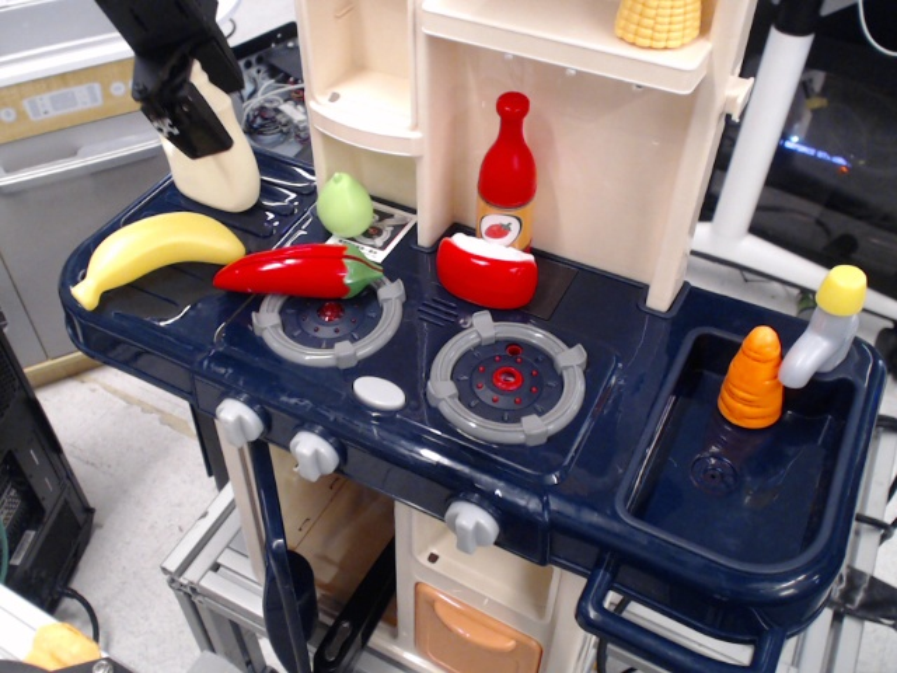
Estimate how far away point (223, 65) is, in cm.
52.1
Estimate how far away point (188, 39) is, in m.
0.45
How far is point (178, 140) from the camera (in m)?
0.49
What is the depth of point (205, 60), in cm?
51.8
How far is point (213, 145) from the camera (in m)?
0.50
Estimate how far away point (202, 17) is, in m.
0.45
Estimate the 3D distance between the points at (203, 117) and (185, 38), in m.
0.04
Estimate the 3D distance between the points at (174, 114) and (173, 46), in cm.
3.5
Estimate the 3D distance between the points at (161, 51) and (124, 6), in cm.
2.8
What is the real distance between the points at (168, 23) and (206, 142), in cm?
7.1
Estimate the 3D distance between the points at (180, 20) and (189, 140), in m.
0.07
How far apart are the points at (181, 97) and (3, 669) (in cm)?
29.9
